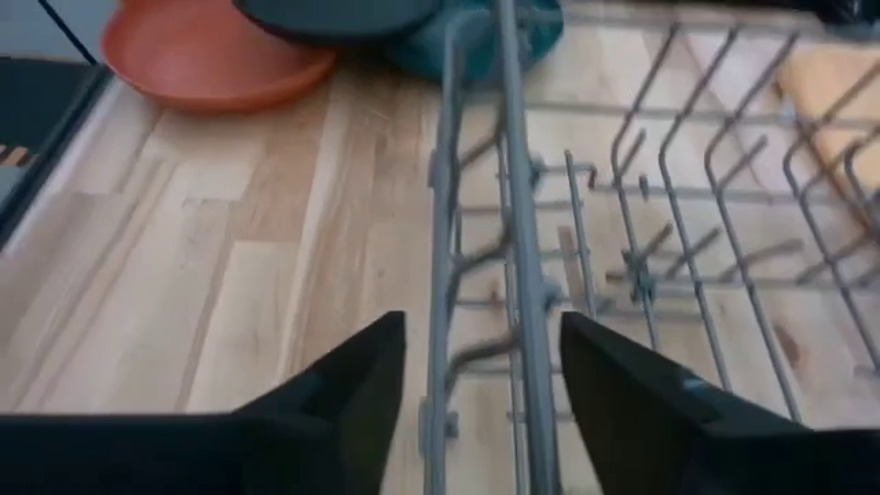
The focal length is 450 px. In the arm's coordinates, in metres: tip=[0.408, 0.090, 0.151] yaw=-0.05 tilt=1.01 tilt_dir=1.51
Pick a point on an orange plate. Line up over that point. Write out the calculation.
Orange plate: pixel (190, 54)
Spot straight below the gripper: (456, 462)
Error right in the picture ≈ -0.229 m
Error up in the picture ≈ 0.313 m
Picture right, in the arm's axes = (cos(yaw), sin(yaw)) = (cos(-0.05), sin(-0.05)) = (0.999, -0.050)
Picture up, in the arm's axes = (-sin(yaw), cos(yaw)) = (0.050, 0.999)
Move = error right * picture right + error up * picture up = -0.229 * (0.999, -0.050) + 0.313 * (0.050, 0.999) = (-0.213, 0.324) m
Goal = tip + move = (0.408, 0.090) + (-0.213, 0.324) = (0.195, 0.414) m
Distance to move = sqrt((-0.213)^2 + 0.324^2) = 0.388 m
Already lined up (within 0.02 m)? 0.388 >= 0.02, so no
